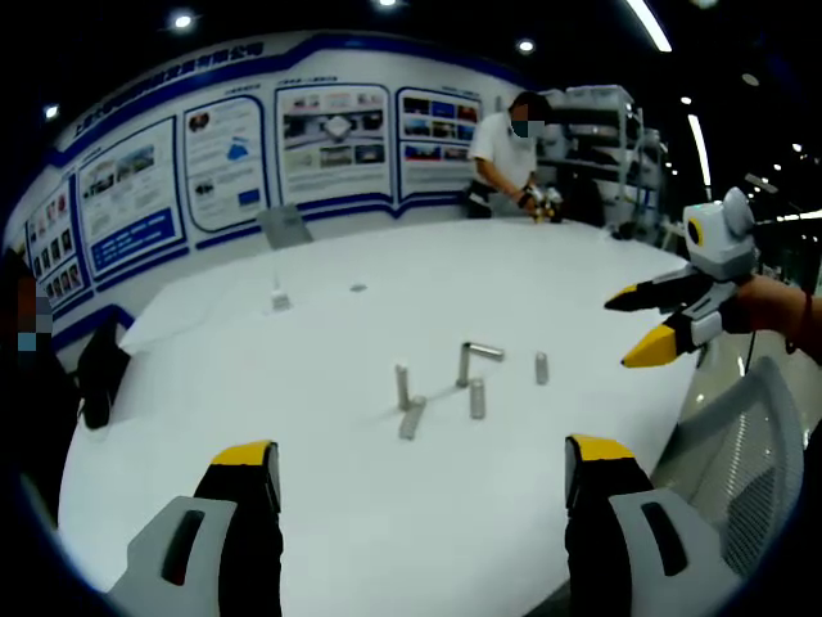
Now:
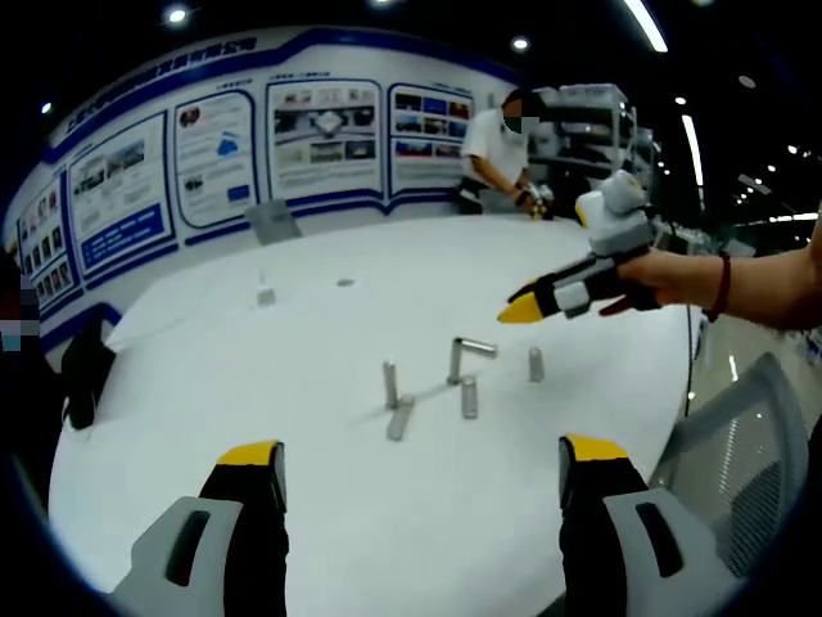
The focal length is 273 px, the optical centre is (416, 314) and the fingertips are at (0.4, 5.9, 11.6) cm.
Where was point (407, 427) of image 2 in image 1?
[418, 428]
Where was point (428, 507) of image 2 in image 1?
[437, 502]
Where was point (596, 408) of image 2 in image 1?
[601, 408]
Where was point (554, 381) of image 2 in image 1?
[559, 382]
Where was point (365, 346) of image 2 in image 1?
[377, 350]
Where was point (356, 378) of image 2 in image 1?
[368, 381]
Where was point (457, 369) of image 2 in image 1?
[466, 372]
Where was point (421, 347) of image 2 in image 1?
[430, 352]
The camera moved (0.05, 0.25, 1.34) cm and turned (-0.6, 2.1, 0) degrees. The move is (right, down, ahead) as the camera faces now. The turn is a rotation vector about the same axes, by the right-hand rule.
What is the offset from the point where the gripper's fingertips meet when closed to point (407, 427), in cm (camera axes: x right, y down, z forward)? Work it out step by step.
Match in image 1: (418, 428)
Lens distortion: small
Corrected for the turn = (418, 428) rotated by (0.6, -2.1, 0) degrees = (408, 425)
Parallax in y = 425 - 427 = -2 px, too small to triangulate
Estimated depth ≈ 25.3 cm
Right of the camera ≈ -0.9 cm
Down from the camera ≈ 11.1 cm
From the fingertips = (right, down, depth) - fingertips = (-0.9, 11.1, 25.3) - (0.4, 5.9, 11.6) = (-1.3, 5.2, 13.7) cm
Would the fingertips close on that exact spot? no
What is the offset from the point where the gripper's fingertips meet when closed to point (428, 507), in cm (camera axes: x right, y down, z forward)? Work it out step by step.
Match in image 1: (437, 502)
Lens distortion: significant, but it mostly cancels in the depth
Corrected for the turn = (437, 502) rotated by (0.6, -2.1, 0) degrees = (427, 497)
Parallax in y = 497 - 507 = -10 px
Pixels from centre = 497 - 314 = 183 px
Depth = (focal length × move down - pixels from centre × move ahead) / parallax = (273 × 0.25 - 183 × 1.34) / (-10) = (68.25 - 245.22) / (-10) = -176.97 / (-10) = 17.7 cm
Right of the camera ≈ 0.9 cm
Down from the camera ≈ 15.2 cm
From the fingertips = (right, down, depth) - fingertips = (0.9, 15.2, 17.7) - (0.4, 5.9, 11.6) = (0.5, 9.3, 6.1) cm
Would the fingertips close on that exact spot? no
